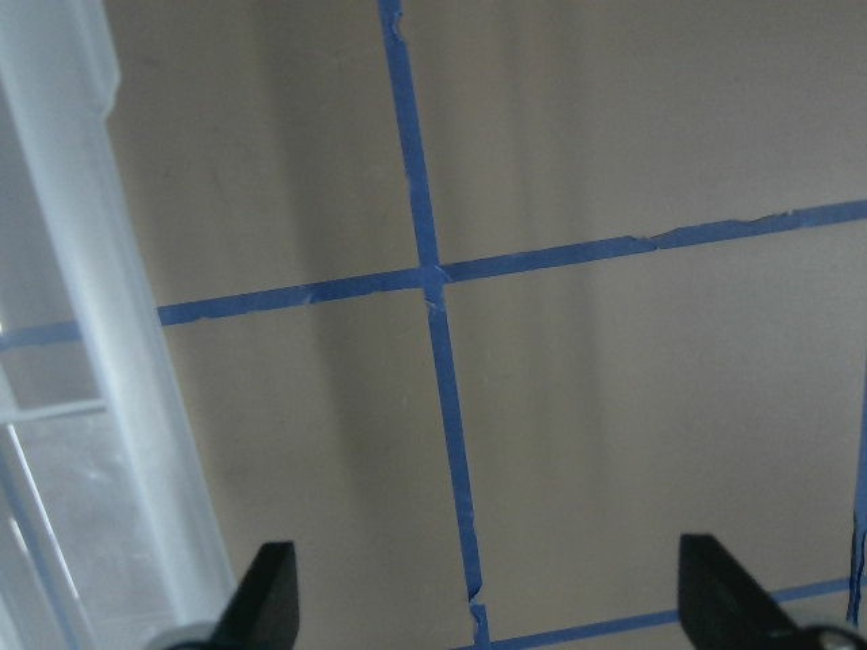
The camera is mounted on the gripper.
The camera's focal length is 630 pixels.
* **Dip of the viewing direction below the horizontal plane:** 72°
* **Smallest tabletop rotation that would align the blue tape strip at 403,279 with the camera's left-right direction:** 8°
